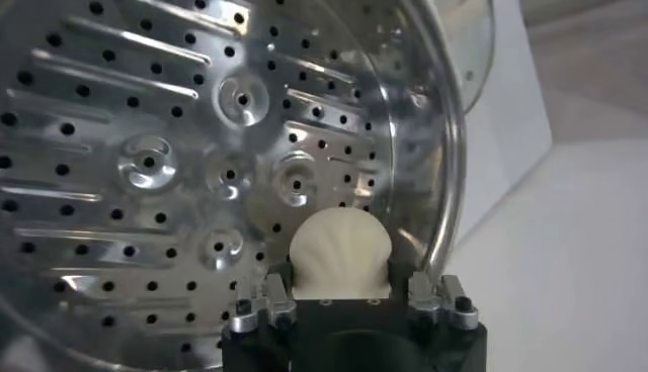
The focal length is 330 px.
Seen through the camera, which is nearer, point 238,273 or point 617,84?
point 238,273

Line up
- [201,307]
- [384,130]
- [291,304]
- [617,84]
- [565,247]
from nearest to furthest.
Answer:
[291,304]
[201,307]
[384,130]
[565,247]
[617,84]

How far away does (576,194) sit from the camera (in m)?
0.522

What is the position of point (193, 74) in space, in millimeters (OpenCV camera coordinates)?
(-85, -76, 214)

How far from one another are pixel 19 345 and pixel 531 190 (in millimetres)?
667

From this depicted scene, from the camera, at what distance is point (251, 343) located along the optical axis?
137mm

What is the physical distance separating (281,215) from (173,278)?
8.6 cm

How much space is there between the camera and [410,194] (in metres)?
0.278

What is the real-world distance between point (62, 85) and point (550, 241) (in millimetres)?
570

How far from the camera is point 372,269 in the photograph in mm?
228

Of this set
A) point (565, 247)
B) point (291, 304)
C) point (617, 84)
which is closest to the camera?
point (291, 304)

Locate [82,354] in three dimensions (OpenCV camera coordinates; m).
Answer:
(-0.150, 0.100, 0.202)

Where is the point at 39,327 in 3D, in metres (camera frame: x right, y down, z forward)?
(-0.165, 0.078, 0.191)

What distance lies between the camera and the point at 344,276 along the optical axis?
0.225 m

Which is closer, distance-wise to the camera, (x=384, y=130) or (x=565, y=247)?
(x=384, y=130)

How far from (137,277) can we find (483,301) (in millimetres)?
429

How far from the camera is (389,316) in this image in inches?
5.93

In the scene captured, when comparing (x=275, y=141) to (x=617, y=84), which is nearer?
(x=275, y=141)

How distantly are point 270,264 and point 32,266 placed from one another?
0.480 feet

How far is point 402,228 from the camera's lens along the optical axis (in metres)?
0.283

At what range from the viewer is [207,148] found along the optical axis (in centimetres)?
22.3

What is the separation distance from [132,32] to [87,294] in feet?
0.524

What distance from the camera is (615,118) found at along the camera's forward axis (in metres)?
0.607
